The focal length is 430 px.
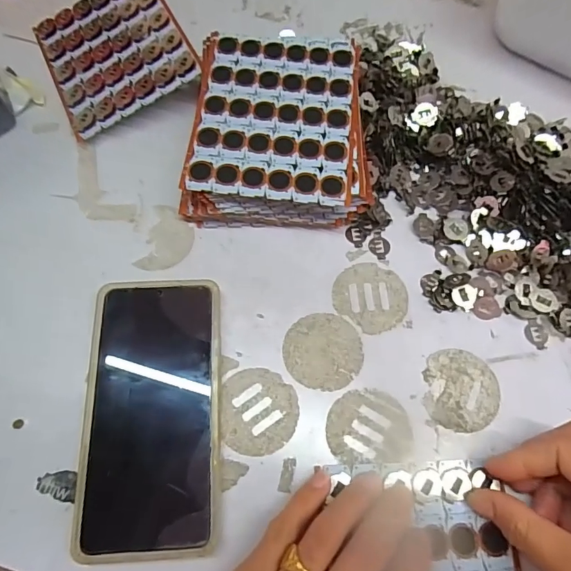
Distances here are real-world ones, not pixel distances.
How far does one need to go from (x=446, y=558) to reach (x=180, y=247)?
0.266 metres

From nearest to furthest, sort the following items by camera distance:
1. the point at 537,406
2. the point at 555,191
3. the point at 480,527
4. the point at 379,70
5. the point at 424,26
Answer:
the point at 480,527 < the point at 537,406 < the point at 555,191 < the point at 379,70 < the point at 424,26

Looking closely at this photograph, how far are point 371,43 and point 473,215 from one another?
0.203 m

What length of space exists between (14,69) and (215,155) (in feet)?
0.708

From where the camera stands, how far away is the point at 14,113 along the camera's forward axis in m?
0.357

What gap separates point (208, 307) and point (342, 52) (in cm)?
23.0

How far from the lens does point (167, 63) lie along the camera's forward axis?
353 millimetres

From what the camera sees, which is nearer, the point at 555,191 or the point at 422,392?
the point at 422,392

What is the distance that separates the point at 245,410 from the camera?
27.7cm

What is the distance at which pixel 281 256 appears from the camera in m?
0.322

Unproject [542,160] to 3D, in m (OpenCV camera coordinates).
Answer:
(0.202, -0.098, 0.338)

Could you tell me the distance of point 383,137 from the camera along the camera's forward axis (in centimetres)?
34.4

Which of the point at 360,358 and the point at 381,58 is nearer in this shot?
the point at 360,358

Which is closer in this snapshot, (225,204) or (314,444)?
(314,444)

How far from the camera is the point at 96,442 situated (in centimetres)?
25.9

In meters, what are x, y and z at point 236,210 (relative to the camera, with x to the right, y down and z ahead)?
(-0.036, -0.054, 0.309)

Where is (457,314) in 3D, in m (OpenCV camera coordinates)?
(0.123, 0.021, 0.305)

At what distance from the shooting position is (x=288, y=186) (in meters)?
0.296

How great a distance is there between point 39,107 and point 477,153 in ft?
1.203

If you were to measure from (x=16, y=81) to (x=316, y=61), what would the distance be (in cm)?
24.6

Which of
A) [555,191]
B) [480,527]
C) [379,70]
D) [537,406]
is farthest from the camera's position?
[379,70]

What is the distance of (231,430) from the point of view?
0.271m

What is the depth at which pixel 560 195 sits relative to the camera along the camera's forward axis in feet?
1.031
